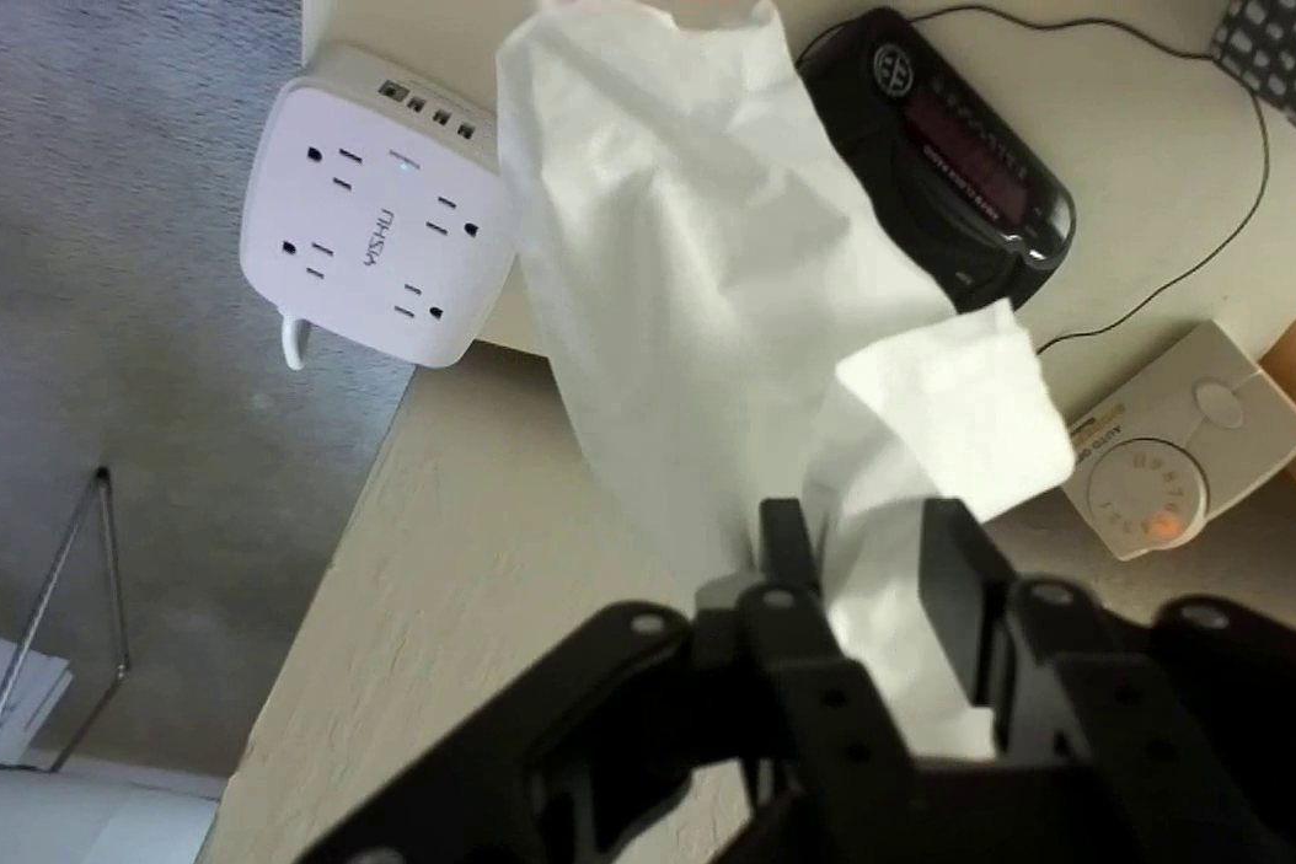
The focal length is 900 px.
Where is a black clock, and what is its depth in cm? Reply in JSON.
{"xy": [958, 184], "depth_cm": 34.5}
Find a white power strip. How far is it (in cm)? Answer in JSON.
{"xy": [374, 203], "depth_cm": 33.7}
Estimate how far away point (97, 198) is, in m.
1.12
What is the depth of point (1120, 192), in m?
0.39
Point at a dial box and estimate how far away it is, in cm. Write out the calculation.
Pixel: (1155, 479)
Opposite edges: (1129, 382), (1228, 509)
Size in pixels = √((1228 - 1129)² + (509 - 382)²) = 161 px
True size ≈ 7.3 cm
Distance from the camera = focal length · true size / size in pixels = 900 · 7.3 / 161 = 40.8 cm
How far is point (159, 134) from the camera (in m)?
1.07
